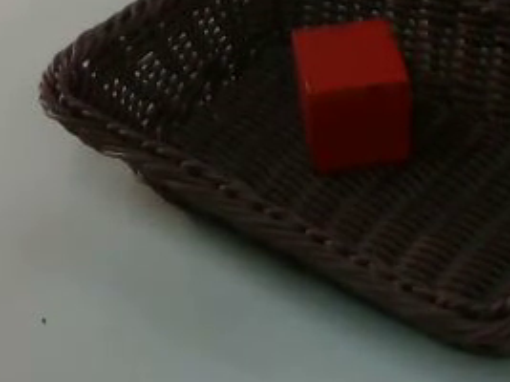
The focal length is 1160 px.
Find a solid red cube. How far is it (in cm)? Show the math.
Location: (356, 96)
Edge pixels: (345, 26), (366, 165)
Span in pixels = √((366 - 345)² + (165 - 26)²) = 141 px
Physical span ≈ 6.8 cm
Distance = focal length · physical span / span in pixels = 1160 · 6.8 / 141 = 55.9 cm
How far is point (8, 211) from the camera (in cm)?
59.7
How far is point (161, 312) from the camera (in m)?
0.542
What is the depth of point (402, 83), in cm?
54.4
